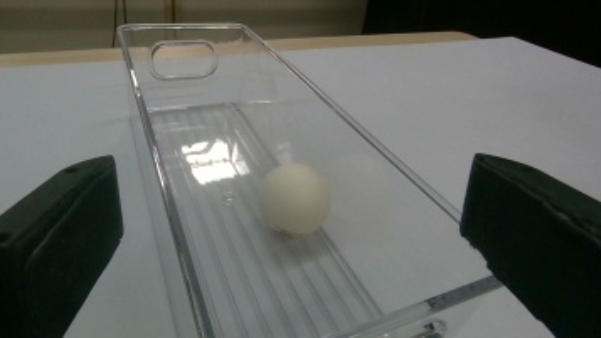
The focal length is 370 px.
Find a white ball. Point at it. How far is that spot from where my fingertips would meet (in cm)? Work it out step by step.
Where the fingertips would meet: at (285, 170), depth ≈ 11.4 cm
White ball: at (295, 194), depth ≈ 19.4 cm
Ahead = object depth - fingertip depth = 19.4 - 11.4 = 8.0 cm
Right of the fingertips ≈ 1.2 cm
Down from the fingertips ≈ 1.8 cm
Straight-line distance = sqrt(ahead^2 + right^2 + down^2) = sqrt(8.0^2 + 1.2^2 + 1.8^2) = 8.3 cm
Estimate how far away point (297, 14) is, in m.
1.643
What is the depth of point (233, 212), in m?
0.228
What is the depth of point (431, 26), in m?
1.329
